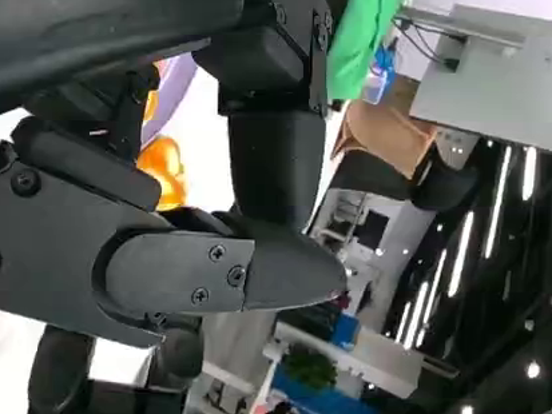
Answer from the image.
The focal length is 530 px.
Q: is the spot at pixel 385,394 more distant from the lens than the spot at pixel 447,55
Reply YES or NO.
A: YES
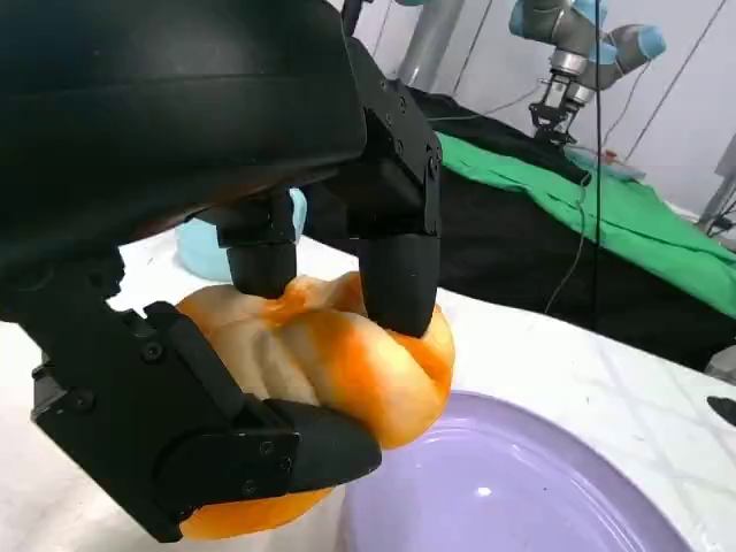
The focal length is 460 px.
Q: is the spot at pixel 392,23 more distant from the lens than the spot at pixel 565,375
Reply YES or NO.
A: YES
